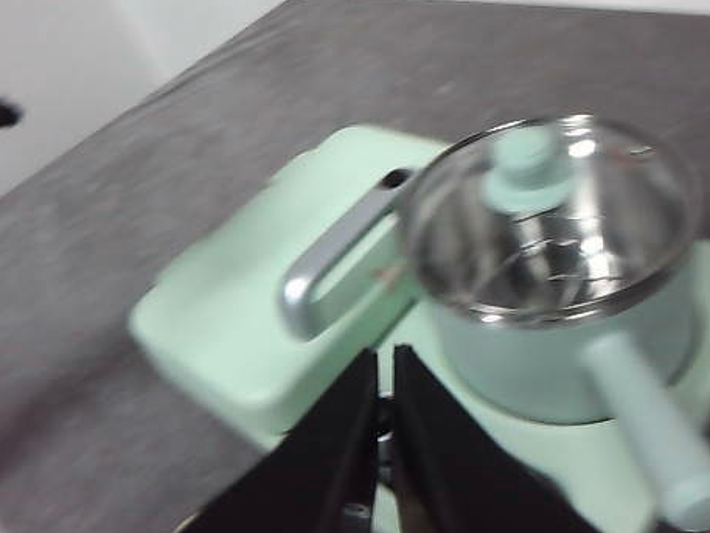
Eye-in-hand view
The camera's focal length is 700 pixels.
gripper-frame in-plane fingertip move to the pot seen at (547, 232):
Right 95 millimeters, down 89 millimeters
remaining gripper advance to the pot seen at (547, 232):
265 millimeters
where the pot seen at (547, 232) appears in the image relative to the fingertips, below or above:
Above
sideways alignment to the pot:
Right 95 millimeters
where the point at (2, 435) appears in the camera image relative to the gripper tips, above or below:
Below
